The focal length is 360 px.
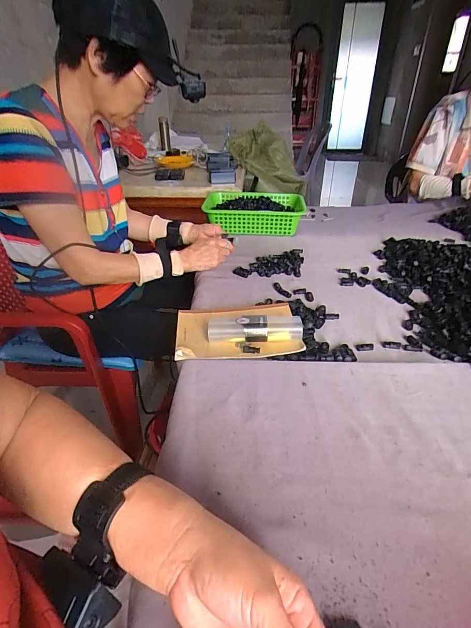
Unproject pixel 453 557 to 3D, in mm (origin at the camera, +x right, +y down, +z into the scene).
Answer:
(198, 221, 323)

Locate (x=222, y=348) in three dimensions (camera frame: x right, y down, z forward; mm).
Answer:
(-22, 58, 598)

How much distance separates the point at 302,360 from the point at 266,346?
0.214ft

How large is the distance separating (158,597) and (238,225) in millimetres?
887

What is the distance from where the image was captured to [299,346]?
58.0 cm

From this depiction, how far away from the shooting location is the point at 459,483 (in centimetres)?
38.3

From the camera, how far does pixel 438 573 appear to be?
1.026 feet

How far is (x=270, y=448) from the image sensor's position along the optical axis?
1.363 feet

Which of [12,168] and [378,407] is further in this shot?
[12,168]

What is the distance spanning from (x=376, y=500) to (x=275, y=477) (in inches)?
4.11

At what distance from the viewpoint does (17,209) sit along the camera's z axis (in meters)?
0.65

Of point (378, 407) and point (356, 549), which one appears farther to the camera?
point (378, 407)

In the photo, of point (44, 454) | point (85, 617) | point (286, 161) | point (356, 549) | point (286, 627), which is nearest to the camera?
point (286, 627)

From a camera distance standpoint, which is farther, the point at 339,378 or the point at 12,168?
the point at 12,168

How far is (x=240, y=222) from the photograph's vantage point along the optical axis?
40.29 inches

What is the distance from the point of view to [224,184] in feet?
5.98

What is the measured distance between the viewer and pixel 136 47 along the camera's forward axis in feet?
2.11

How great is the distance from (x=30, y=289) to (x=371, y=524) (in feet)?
2.51

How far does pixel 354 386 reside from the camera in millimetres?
507

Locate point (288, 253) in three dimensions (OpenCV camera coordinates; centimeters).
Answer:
(13.6, -15.8, 92.4)

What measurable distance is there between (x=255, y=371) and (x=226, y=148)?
2397 millimetres

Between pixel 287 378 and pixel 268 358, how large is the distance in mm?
61

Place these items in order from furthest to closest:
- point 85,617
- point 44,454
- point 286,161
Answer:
point 286,161, point 44,454, point 85,617
